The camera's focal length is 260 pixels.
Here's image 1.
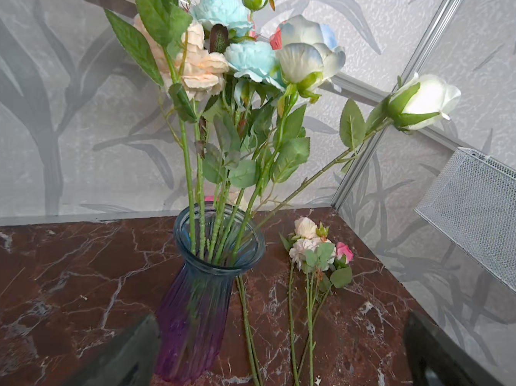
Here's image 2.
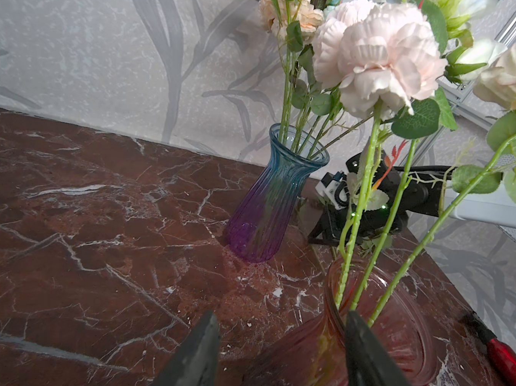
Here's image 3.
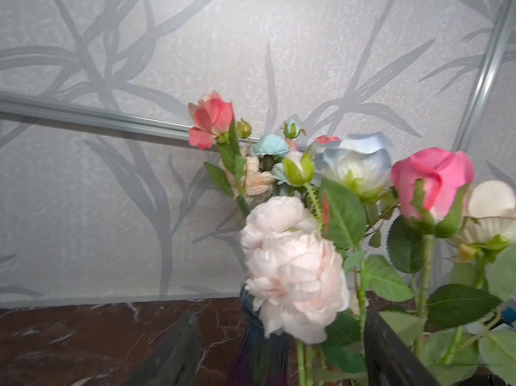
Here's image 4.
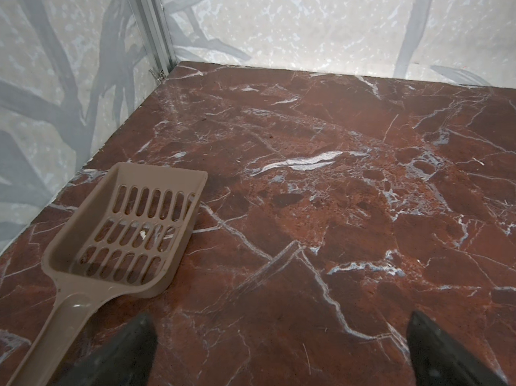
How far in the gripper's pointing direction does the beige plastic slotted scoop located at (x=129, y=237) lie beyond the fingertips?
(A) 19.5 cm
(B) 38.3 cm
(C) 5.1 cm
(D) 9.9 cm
(D)

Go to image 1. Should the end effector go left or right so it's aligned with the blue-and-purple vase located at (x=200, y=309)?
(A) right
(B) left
(B)

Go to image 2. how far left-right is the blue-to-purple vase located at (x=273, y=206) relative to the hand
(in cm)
0.7 cm to the left

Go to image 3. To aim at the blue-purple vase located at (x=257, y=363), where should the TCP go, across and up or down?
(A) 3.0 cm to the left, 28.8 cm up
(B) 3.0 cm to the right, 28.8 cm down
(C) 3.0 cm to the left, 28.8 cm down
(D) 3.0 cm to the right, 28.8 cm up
(C)

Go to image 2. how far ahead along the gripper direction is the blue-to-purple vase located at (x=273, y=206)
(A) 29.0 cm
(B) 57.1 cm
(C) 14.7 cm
(A)

